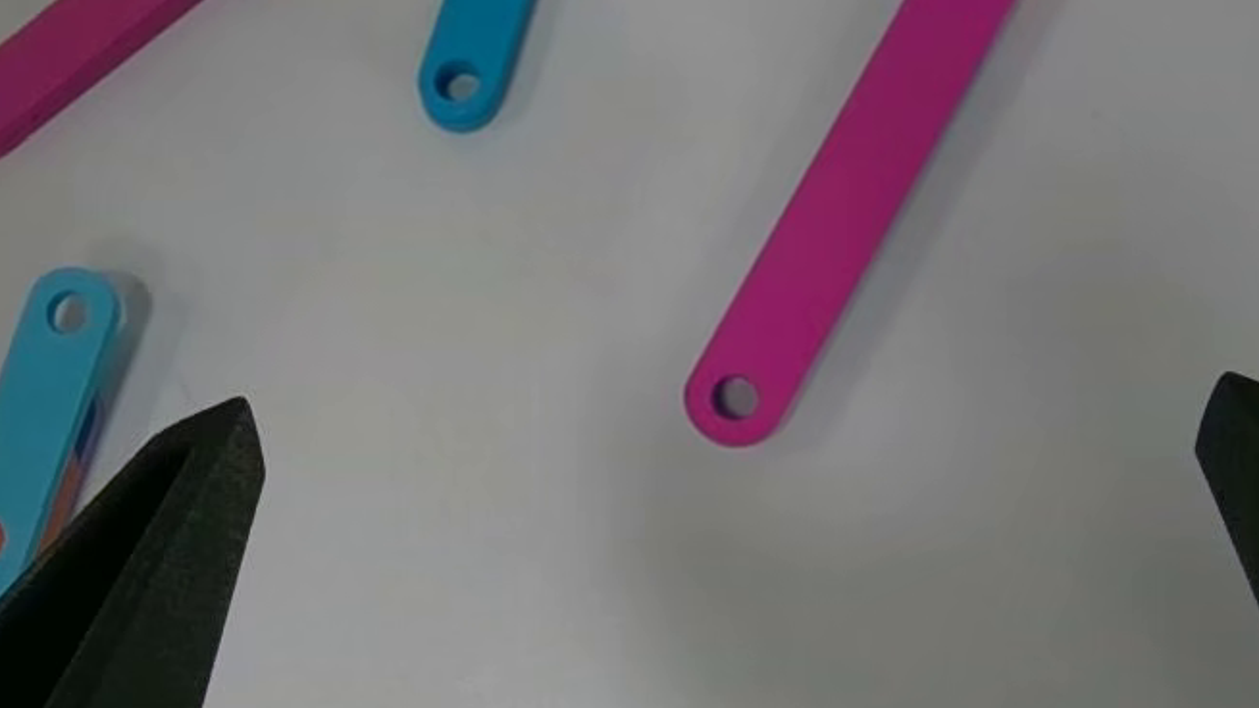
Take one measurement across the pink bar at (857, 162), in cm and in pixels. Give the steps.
True size ≈ 2.0 cm
Edge pixels: (822, 143), (911, 192)
Size in pixels = √((911 − 822)² + (192 − 143)²) = 102 px
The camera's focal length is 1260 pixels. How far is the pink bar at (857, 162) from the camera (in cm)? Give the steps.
Distance from the camera = focal length × true size / size in pixels = 1260 × 2.0 / 102 = 24.7 cm
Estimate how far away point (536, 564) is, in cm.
25.5
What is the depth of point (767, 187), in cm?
26.4
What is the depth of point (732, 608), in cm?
24.9
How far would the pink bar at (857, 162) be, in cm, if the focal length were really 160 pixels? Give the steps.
Distance from the camera = focal length × true size / size in pixels = 160 × 2.0 / 102 = 3.1 cm
